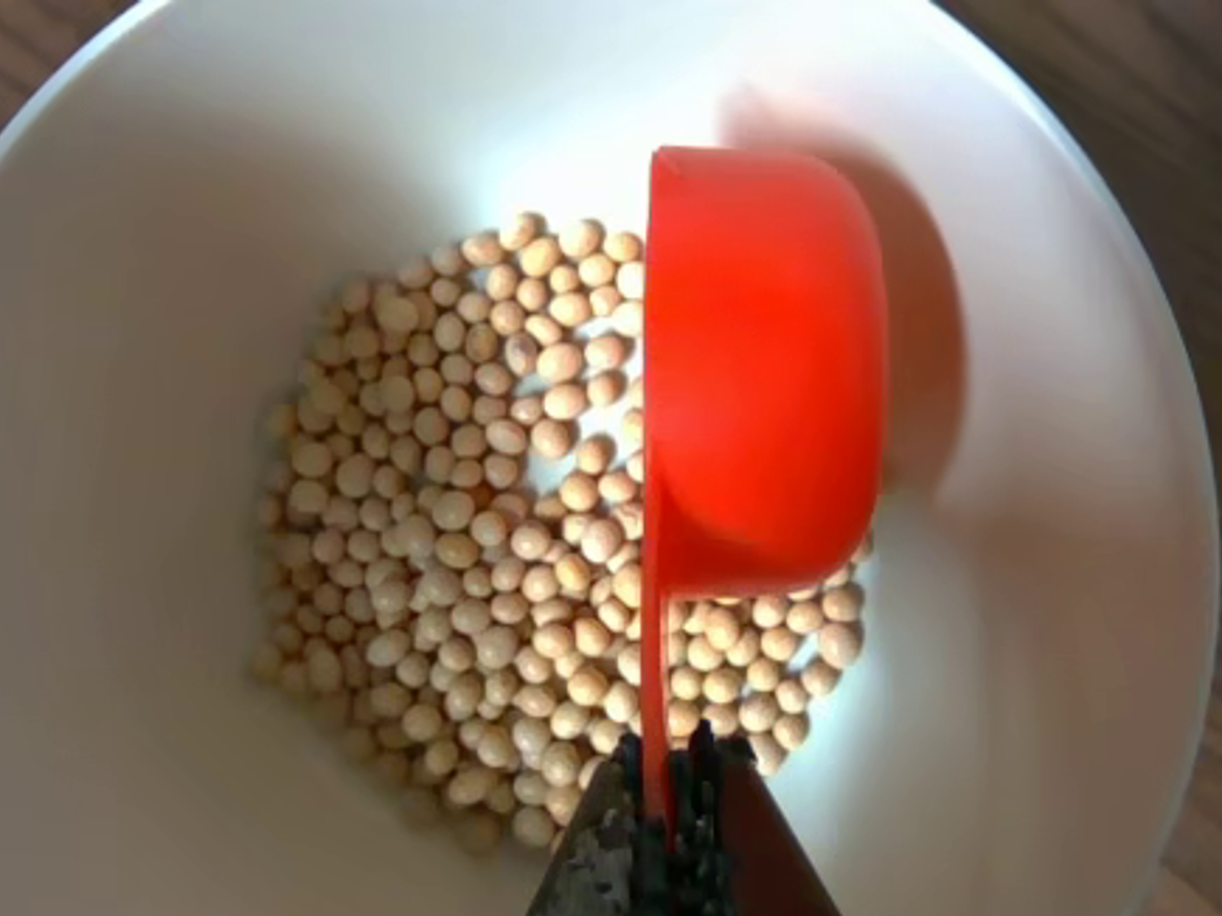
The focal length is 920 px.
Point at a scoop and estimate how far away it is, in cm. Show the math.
Pixel: (765, 304)
Edges: (648, 484), (879, 487)
Size in pixels = sqrt((879 - 648)**2 + (487 - 484)**2) = 231 px
Actual size ~ 2.8 cm
Depth = focal length * actual size / size in pixels = 920 * 2.8 / 231 = 11.2 cm
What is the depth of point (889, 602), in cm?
16.0
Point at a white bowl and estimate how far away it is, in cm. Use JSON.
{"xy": [167, 861], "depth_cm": 13.6}
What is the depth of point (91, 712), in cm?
13.6
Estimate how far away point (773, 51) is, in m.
0.12
